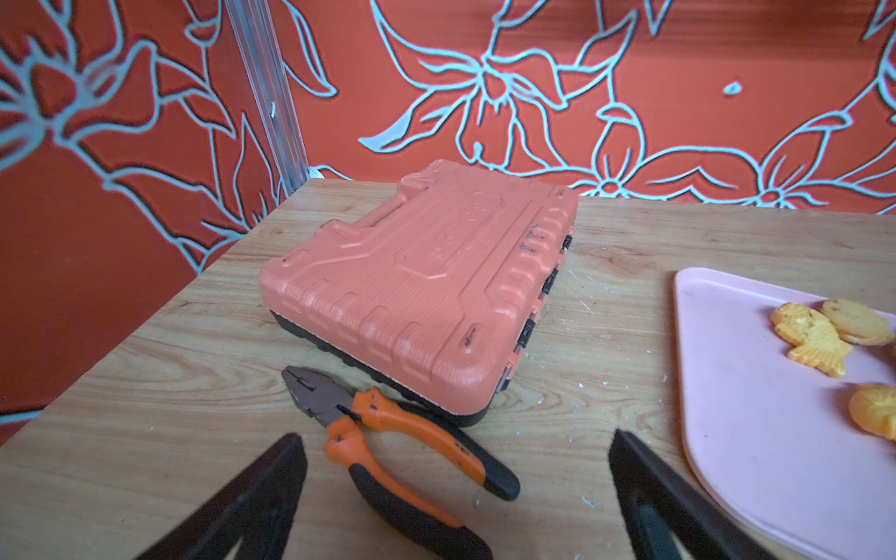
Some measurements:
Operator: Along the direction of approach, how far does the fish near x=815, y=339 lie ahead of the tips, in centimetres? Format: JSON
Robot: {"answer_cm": 12.8}
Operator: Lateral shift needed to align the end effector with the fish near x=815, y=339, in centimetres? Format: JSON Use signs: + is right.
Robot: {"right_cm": 27.6}
